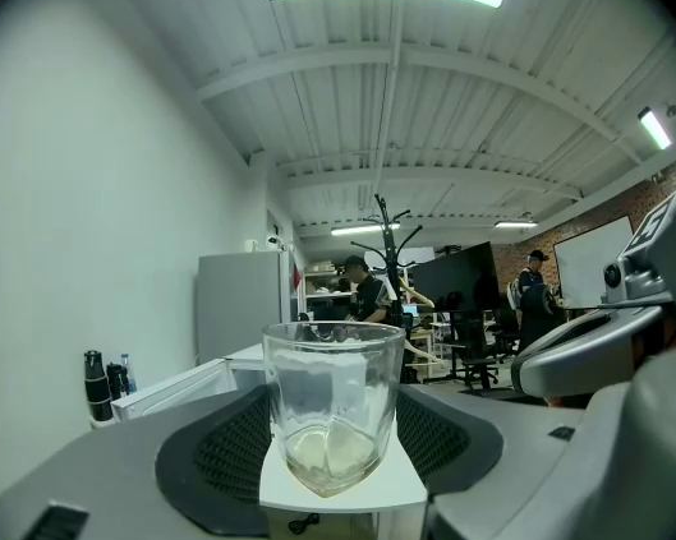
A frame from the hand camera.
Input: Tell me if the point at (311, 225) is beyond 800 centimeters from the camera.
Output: no
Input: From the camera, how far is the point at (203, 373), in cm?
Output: 36.5 centimeters
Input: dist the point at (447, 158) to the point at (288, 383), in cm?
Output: 308.1 centimeters
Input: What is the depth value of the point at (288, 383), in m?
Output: 0.062 meters
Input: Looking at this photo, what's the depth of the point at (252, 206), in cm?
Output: 176.2 centimeters
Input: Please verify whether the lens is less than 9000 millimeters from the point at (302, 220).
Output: yes
